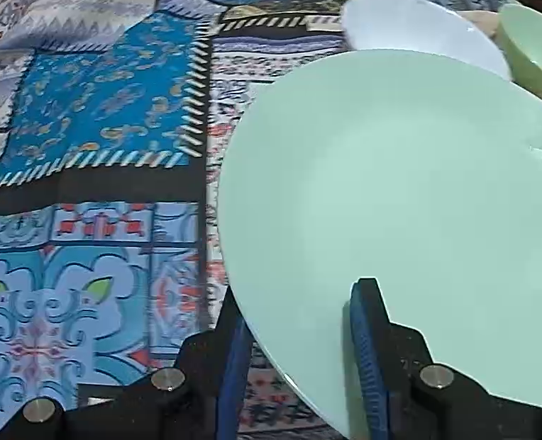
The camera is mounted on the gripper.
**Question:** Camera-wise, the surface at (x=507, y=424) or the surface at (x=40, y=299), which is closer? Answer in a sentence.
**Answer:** Depth-wise, of the surface at (x=507, y=424) and the surface at (x=40, y=299), the nearer is the surface at (x=507, y=424).

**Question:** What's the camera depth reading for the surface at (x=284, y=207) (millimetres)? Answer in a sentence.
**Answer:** As far as I can tell, the surface at (x=284, y=207) is 133 millimeters from the camera.

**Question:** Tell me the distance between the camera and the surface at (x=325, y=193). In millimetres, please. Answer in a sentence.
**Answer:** The camera's distance to the surface at (x=325, y=193) comes out to 142 millimeters.

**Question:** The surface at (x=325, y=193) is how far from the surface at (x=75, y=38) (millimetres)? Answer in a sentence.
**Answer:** Measured point to point, the surface at (x=75, y=38) and the surface at (x=325, y=193) are 456 millimeters apart.

